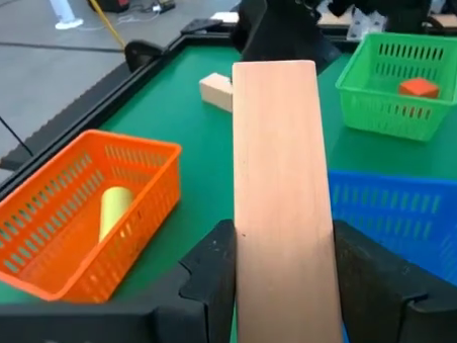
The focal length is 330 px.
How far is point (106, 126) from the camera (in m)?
0.427
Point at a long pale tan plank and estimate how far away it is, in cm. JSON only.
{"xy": [274, 173], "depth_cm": 11.2}
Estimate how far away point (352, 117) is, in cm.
35.4
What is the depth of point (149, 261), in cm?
27.4
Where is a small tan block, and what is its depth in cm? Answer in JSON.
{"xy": [216, 91], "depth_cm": 41.4}
